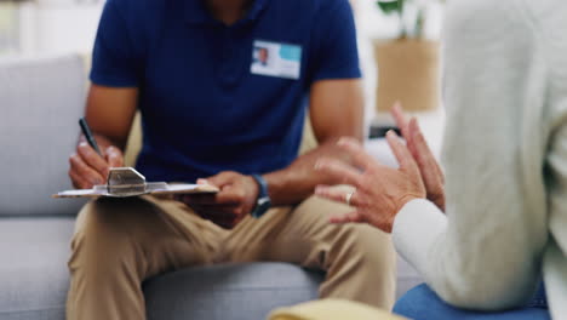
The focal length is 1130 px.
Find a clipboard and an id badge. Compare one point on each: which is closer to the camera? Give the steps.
Clipboard: at (135, 187), depth: about 168.4 cm
Id badge: at (276, 60), depth: about 209.0 cm
Depths: 168.4 < 209.0
Closer: clipboard
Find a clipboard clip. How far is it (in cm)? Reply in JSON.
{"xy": [125, 182], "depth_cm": 168.5}
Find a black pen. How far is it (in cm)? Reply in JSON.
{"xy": [89, 135], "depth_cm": 187.9}
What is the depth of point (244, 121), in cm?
210.7
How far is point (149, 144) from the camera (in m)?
2.158
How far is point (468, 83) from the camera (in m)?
1.189
